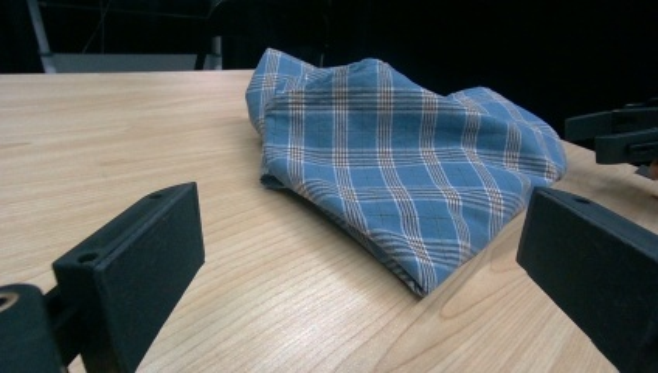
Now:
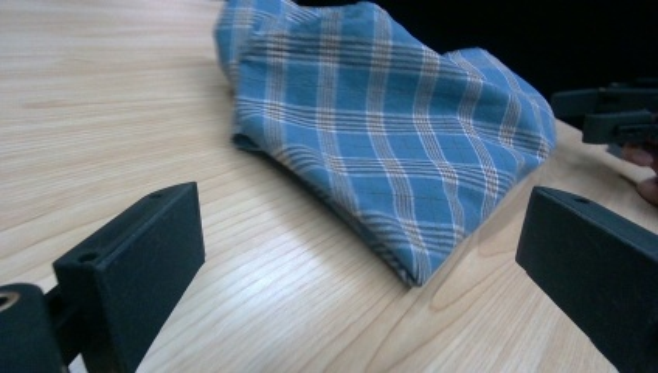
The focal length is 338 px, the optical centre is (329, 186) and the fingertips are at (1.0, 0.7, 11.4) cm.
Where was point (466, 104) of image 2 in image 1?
[468, 136]
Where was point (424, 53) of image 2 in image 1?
[423, 95]
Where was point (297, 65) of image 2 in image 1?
[314, 115]
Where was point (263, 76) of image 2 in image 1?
[285, 126]
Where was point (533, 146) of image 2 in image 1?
[539, 169]
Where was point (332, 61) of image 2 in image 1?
[343, 108]
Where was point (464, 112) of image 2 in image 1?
[467, 143]
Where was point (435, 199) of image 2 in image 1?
[439, 218]
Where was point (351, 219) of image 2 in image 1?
[363, 239]
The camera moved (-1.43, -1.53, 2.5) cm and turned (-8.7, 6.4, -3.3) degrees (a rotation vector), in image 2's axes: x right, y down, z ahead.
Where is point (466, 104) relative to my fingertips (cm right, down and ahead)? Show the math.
Match in image 1: (468, 136)
Lens distortion: small
With the camera's turn undone = (468, 136) rotated by (8.7, -6.4, 3.3) degrees = (433, 92)
Parallax in x = 433 - 466 = -33 px
Pixels from centre = 433 - 329 = 104 px
Depth = (focal length * move right - pixels from centre * move ahead) / parallax = (338 * (-1.43) - 104 * 2.5) / (-33) = (-483.34 - 260) / (-33) = -743.34 / (-33) = 22.5 cm
Right of the camera = (x - centre x) * depth / focal length = (466 - 329) * 22.5 / 338 = 9.1 cm
Down from the camera = (y - centre y) * depth / focal length = (104 - 186) * 22.5 / 338 = -5.5 cm
From the fingertips = (right, down, depth) - fingertips = (9.1, -5.5, 22.5) - (1.0, 0.7, 11.4) = (8.1, -6.2, 11.1) cm
Between the fingers? no
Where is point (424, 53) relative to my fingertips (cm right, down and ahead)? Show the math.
Match in image 1: (423, 95)
Lens distortion: small
With the camera's turn undone = (423, 95) rotated by (8.7, -6.4, 3.3) degrees = (394, 45)
Parallax in x = 394 - 424 = -30 px
Pixels from centre = 394 - 329 = 65 px
Depth = (focal length * move right - pixels from centre * move ahead) / parallax = (338 * (-1.43) - 65 * 2.5) / (-30) = (-483.34 - 162.5) / (-30) = -645.84 / (-30) = 21.5 cm
Right of the camera = (x - centre x) * depth / focal length = (424 - 329) * 21.5 / 338 = 6.0 cm
Down from the camera = (y - centre y) * depth / focal length = (53 - 186) * 21.5 / 338 = -8.5 cm
From the fingertips = (right, down, depth) - fingertips = (6.0, -8.5, 21.5) - (1.0, 0.7, 11.4) = (5.0, -9.2, 10.1) cm
Between the fingers? no
